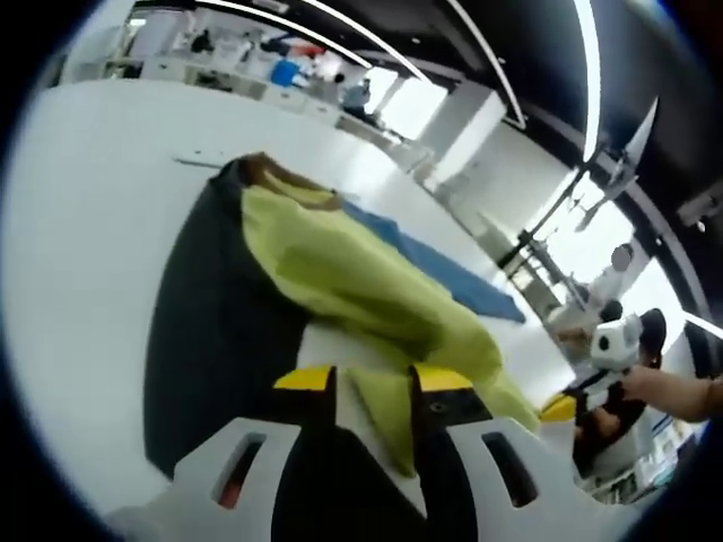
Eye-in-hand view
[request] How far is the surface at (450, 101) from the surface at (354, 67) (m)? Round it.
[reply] 2.82 m
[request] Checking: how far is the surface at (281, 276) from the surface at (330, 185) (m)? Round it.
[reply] 0.23 m
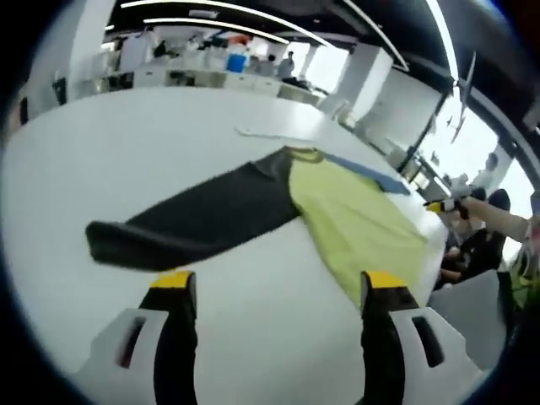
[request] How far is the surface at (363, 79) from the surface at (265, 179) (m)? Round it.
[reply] 4.50 m
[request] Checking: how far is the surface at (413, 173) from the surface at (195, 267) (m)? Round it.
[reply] 2.43 m
